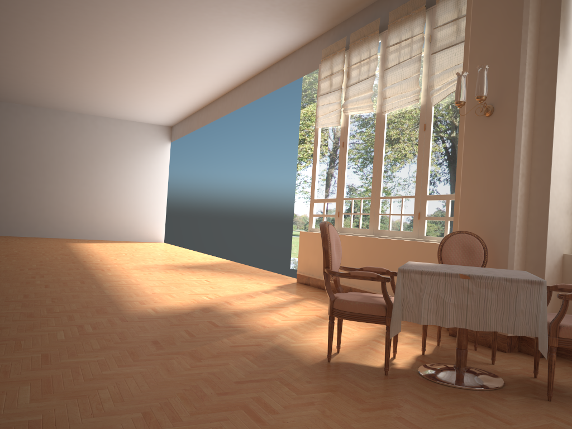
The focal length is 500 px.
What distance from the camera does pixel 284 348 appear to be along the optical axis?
3543 millimetres

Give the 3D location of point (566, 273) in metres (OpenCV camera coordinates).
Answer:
(2.17, 0.41, 3.82)

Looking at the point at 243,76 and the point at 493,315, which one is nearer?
the point at 493,315

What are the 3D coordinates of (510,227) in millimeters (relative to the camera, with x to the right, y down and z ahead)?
(1764, 56, 3896)

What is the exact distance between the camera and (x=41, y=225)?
15315mm

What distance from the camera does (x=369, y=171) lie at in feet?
21.2

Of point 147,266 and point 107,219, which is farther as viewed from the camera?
point 107,219

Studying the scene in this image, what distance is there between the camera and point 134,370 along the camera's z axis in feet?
9.26

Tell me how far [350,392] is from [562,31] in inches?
125

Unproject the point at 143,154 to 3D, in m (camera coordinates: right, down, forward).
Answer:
(-4.78, -2.22, 16.65)

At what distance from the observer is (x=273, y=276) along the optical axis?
835 cm

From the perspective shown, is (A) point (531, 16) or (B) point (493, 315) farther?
(A) point (531, 16)

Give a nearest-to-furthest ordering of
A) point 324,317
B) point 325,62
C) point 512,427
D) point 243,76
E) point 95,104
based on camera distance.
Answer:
point 512,427 → point 324,317 → point 325,62 → point 243,76 → point 95,104

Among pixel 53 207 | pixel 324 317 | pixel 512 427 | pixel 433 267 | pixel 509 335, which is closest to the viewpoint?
pixel 512 427

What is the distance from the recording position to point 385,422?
230 centimetres

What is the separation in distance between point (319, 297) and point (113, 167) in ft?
39.3

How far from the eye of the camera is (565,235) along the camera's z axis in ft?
12.7

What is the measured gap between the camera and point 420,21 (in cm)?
570

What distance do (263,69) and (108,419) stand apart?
883cm

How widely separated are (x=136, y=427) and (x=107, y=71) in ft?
33.9

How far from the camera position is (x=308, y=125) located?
14.0m

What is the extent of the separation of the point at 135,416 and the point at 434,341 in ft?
8.88

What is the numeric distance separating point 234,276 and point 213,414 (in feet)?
19.0
